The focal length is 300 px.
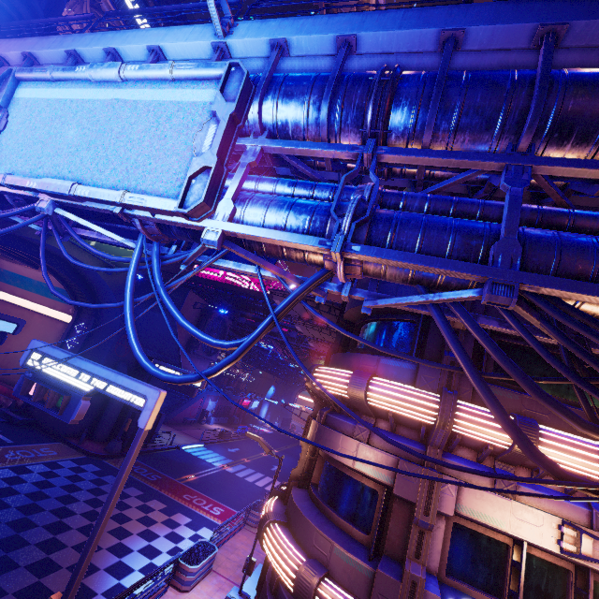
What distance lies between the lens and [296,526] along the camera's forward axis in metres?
8.38

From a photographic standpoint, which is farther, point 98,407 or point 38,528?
point 98,407

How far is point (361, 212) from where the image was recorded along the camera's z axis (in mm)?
5488

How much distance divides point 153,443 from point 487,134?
3128 cm

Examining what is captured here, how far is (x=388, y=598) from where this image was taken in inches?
245

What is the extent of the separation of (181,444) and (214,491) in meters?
10.0

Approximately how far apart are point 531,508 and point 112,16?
1699 cm

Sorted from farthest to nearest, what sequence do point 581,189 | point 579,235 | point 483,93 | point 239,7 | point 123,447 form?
point 123,447
point 239,7
point 581,189
point 483,93
point 579,235

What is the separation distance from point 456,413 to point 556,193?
195 inches

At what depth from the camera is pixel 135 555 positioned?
13.0 meters

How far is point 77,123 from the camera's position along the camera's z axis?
6.72m

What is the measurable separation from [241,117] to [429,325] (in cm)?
712

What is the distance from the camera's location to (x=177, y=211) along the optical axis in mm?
5203

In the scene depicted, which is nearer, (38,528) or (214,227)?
(214,227)

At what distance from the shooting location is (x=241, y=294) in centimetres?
4197

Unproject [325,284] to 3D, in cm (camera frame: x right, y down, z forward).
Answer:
(60, -36, 704)

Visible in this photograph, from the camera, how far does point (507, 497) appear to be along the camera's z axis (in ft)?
22.3

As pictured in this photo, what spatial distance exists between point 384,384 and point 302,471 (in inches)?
201

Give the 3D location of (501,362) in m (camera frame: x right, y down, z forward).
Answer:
(3.38, 1.06, 5.02)

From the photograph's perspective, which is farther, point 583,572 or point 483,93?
point 583,572

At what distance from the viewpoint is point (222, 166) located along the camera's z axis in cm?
544

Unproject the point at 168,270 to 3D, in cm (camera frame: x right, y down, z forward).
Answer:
(-1253, -283, 2875)

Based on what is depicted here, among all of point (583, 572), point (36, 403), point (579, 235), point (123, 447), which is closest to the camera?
point (579, 235)
